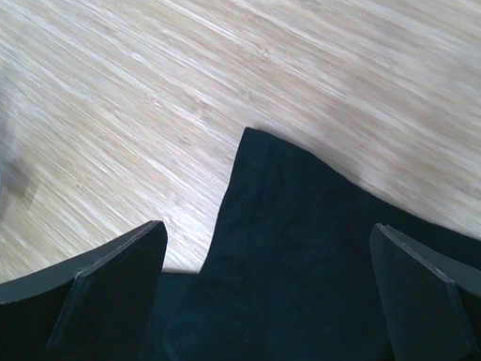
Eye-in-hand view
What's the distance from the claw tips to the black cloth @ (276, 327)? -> 10 centimetres
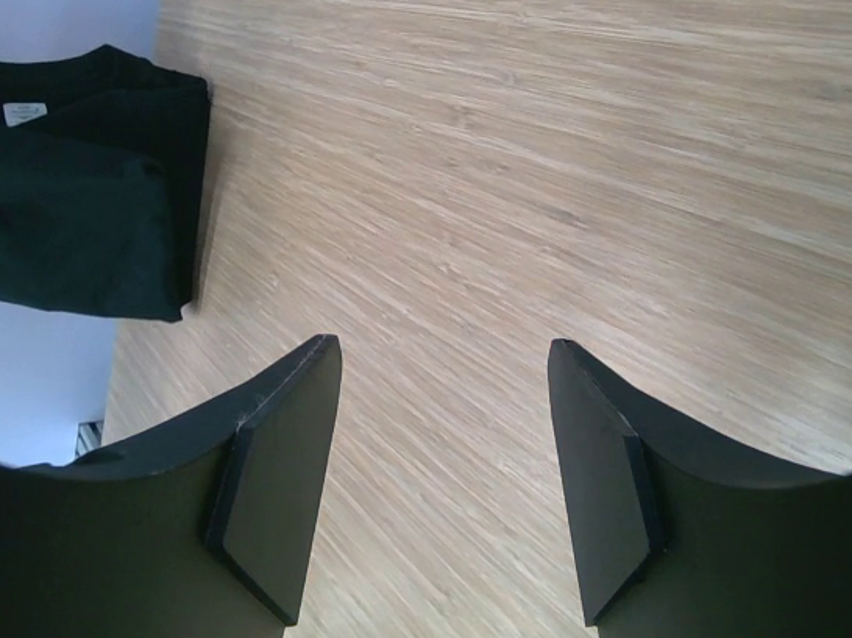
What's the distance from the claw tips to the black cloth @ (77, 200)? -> 44 centimetres
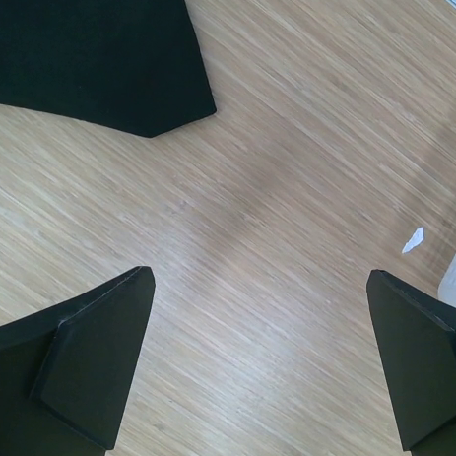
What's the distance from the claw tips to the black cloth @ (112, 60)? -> 25 centimetres
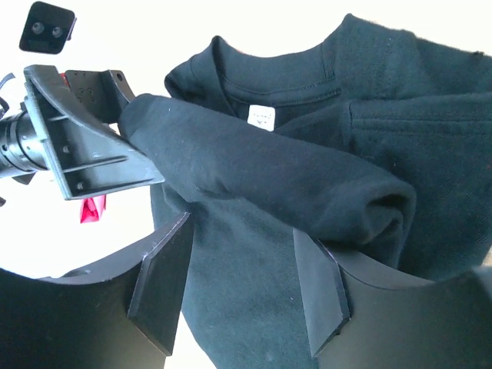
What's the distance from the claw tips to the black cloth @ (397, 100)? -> 9 centimetres
